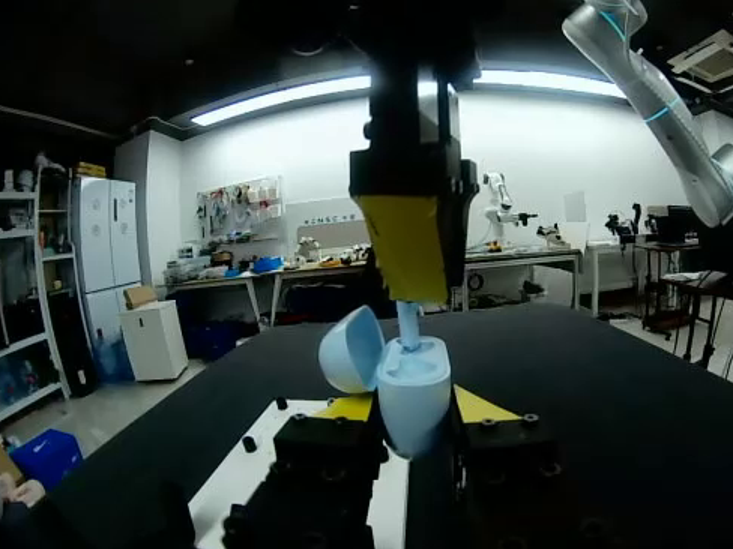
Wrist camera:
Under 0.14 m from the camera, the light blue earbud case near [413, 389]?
Yes.
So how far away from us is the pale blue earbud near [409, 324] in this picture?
0.11 m.
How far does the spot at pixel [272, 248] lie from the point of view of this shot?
3.23 m.
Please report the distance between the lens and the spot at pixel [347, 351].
0.10 m.
